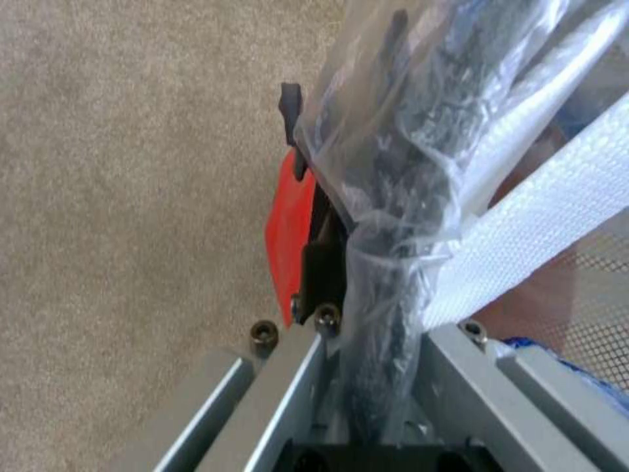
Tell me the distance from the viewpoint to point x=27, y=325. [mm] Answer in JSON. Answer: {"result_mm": 332}
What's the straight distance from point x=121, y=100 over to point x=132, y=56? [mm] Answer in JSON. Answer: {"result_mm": 48}
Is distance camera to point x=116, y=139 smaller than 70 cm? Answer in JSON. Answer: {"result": true}
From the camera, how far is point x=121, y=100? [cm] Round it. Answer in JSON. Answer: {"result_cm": 39}
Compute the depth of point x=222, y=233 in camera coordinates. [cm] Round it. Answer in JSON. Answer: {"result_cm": 40}
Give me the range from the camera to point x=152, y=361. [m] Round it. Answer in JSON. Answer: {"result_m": 0.36}
